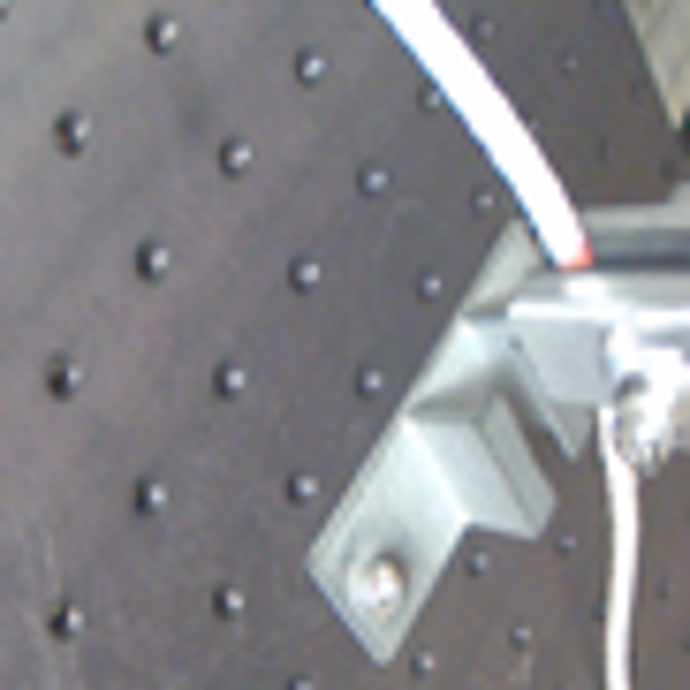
How much distance separates the camera from the grey bracket @ (466, 473)? Roughly is fine.
Answer:
~7in.
For the log: distance between the spot at (200, 185) and the grey bracket @ (466, 473)? Roughly is fine.
Answer:
~3in.
Which is closest to the camera between the spot at (329, 18) and the spot at (117, 314)?
Answer:
The spot at (117, 314).
what is distance of the spot at (26, 307) to the camera
Roughly is fine.
Answer:
~5in.
